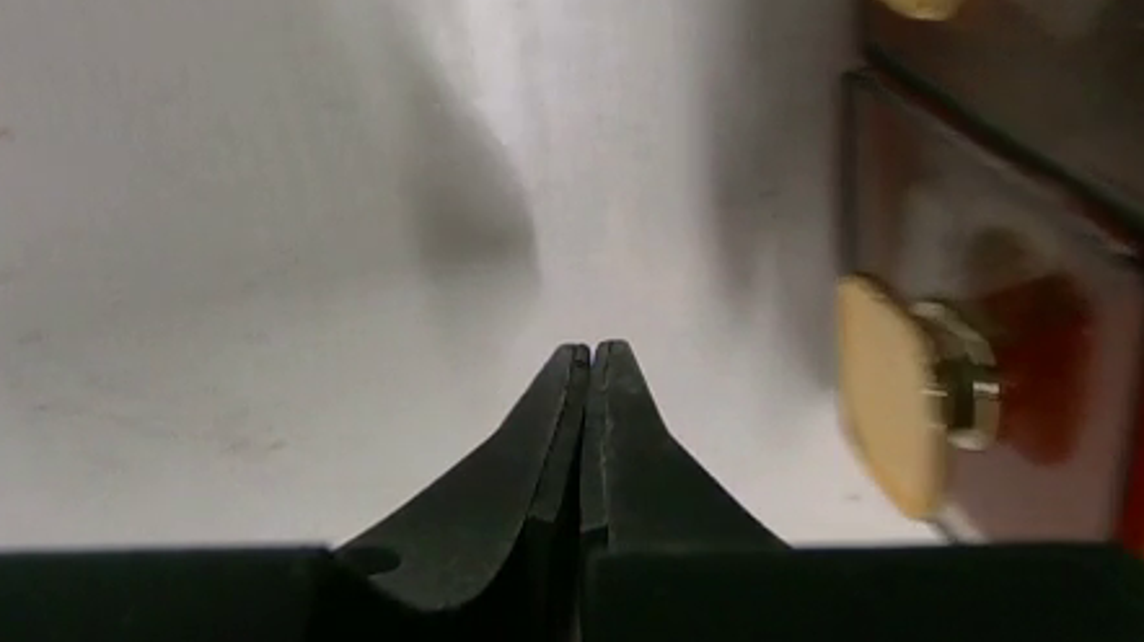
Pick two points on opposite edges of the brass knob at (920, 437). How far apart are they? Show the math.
Real size ≈ 3.3 cm
Edges: (920, 301), (920, 516)
Apparent size = 516 - 301 = 215 px
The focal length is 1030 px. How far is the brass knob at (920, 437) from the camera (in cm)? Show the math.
Distance = focal length × real size / apparent size = 1030 × 3.3 / 215 = 15.8 cm
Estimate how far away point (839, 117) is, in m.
0.178
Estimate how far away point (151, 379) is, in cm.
15.4
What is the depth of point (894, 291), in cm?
17.1
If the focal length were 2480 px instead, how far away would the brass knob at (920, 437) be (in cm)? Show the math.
Distance = focal length × real size / apparent size = 2480 × 3.3 / 215 = 38.1 cm
